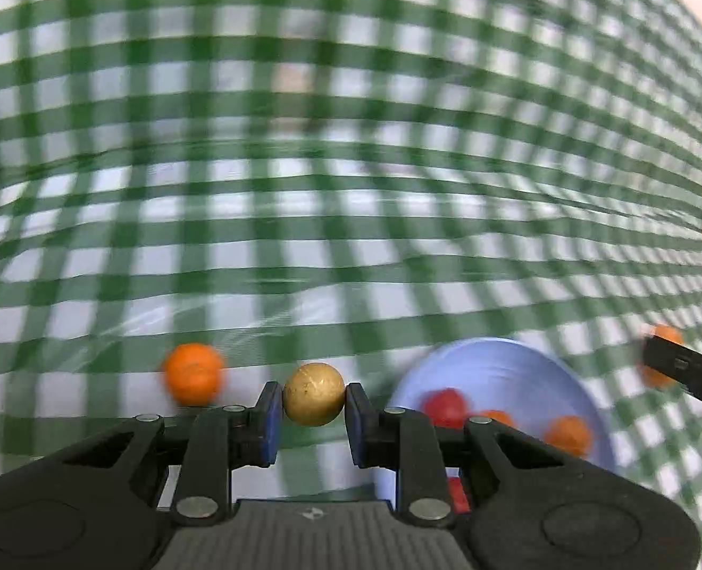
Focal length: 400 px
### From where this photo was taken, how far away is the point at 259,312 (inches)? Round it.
From the look of it, the point at 259,312 is 11 inches from the camera.

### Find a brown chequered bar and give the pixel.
I don't see the brown chequered bar anywhere in the frame.

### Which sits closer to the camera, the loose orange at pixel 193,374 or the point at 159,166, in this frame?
Comparing the loose orange at pixel 193,374 with the point at 159,166, the nearer to the camera is the loose orange at pixel 193,374.

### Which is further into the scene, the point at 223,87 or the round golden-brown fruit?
Comparing the round golden-brown fruit and the point at 223,87, the more distant object is the point at 223,87.

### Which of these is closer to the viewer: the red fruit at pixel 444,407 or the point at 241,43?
Of the red fruit at pixel 444,407 and the point at 241,43, the camera is closer to the red fruit at pixel 444,407.

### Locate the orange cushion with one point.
I can't find the orange cushion in this picture.

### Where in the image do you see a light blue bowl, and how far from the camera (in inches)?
512,367, 11 inches

